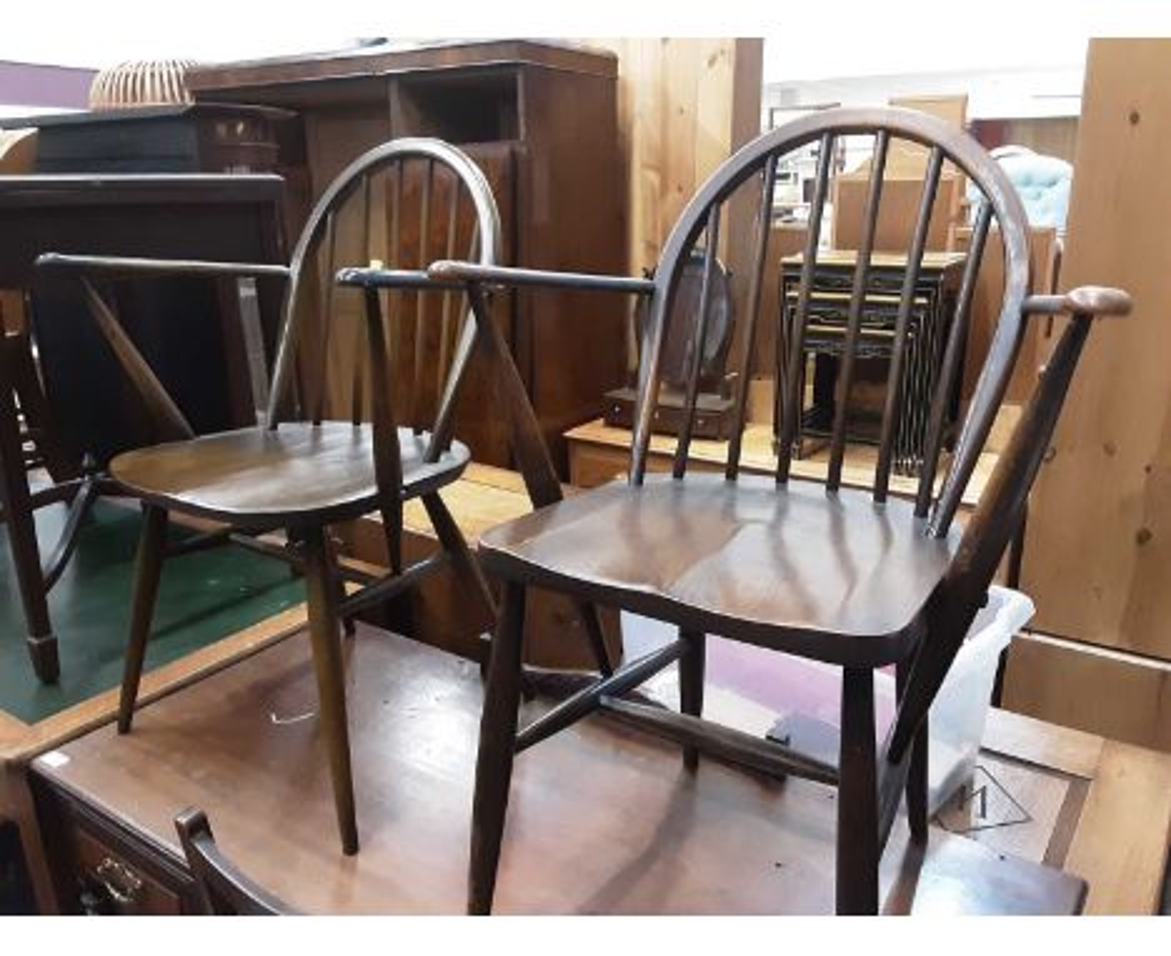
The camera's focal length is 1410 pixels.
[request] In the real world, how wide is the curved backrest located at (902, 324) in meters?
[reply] ~0.40 meters
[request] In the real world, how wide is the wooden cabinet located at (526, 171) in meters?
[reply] ~0.73 meters
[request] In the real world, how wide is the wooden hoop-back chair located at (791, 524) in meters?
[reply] ~0.57 meters
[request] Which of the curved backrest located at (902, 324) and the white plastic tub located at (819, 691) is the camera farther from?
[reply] the white plastic tub
